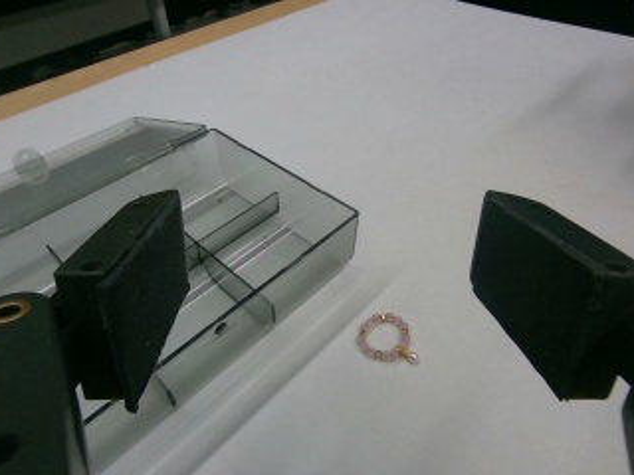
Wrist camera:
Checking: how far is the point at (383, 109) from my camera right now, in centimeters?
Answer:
Roughly 38.9cm from the viewpoint.
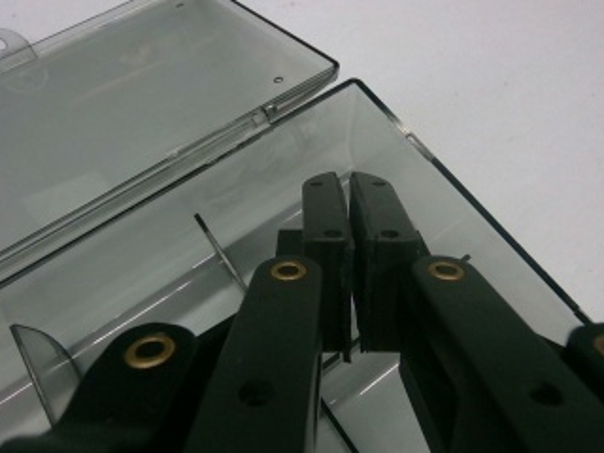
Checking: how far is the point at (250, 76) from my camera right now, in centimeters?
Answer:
Roughly 18.5cm from the viewpoint.
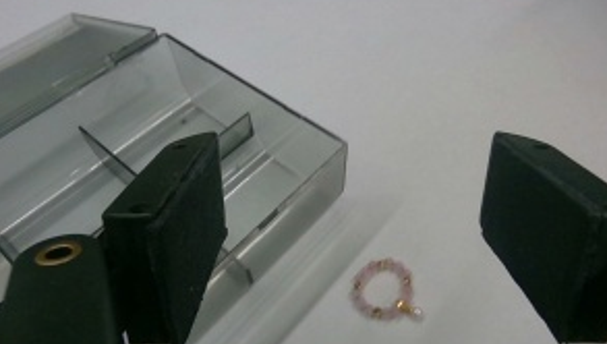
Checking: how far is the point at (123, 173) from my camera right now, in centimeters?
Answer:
Roughly 22.2cm from the viewpoint.
